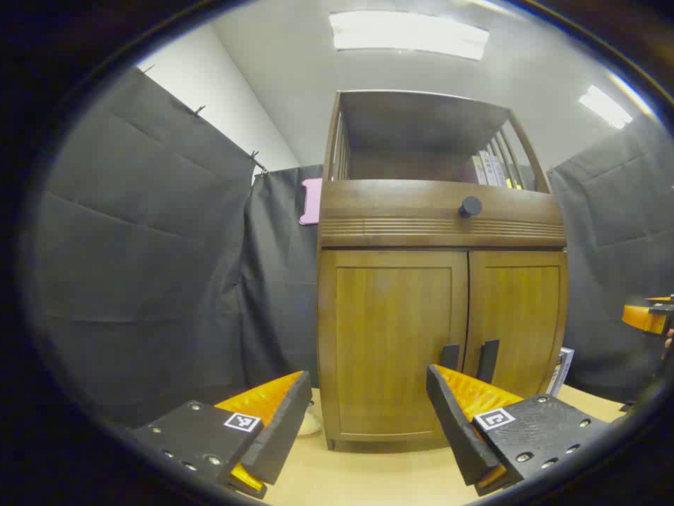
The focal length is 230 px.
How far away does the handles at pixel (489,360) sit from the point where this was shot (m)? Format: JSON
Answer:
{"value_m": 0.325}
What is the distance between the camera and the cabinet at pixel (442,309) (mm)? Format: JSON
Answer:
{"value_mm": 392}
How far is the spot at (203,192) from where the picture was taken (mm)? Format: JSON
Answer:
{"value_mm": 1020}
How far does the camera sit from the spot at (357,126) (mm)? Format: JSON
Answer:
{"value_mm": 844}
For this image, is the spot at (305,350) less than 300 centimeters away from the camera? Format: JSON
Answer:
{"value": true}
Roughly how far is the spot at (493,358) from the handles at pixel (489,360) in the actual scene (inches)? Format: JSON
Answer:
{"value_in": 0.4}
